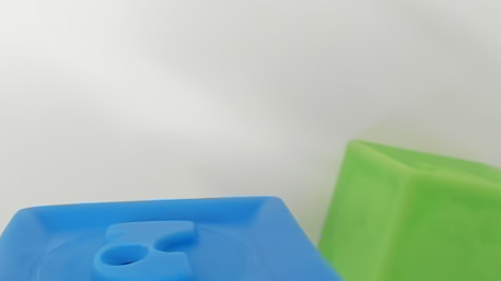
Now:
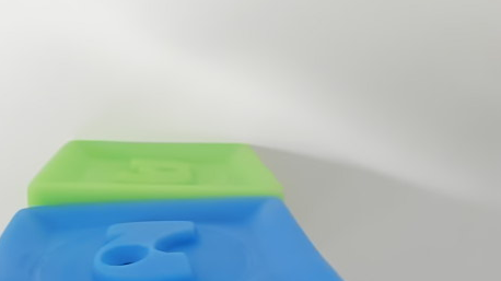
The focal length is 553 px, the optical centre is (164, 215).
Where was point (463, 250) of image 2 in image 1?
out of view
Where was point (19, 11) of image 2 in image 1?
[342, 35]
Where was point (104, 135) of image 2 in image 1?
[378, 139]
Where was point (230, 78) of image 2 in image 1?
[485, 110]
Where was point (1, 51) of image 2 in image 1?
[319, 63]
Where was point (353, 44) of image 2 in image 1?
out of view
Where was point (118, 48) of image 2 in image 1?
[408, 75]
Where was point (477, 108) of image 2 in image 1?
out of view
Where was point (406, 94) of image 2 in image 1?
out of view
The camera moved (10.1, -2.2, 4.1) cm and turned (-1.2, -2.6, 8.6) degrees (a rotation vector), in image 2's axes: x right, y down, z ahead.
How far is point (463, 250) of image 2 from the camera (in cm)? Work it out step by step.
Match in image 1: out of view, so can't triangulate
Depth by eye ≈ 17.3 cm
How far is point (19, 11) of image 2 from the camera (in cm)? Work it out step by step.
Match in image 1: (342, 35)
Lens distortion: small
Without the rotation = (342, 35) rotated by (1.2, 2.6, -8.6) degrees = (341, -8)
Disparity in x = 341 - 19 = 322 px
Pixels from centre = 341 - 164 = 177 px
Depth = (focal length * move right - pixels from centre * move ahead) / disparity = (553 * 10.1 - 177 * 4.1) / 322 = (5585.3 - 725.7) / 322 = 4859.6 / 322 = 15.1 cm
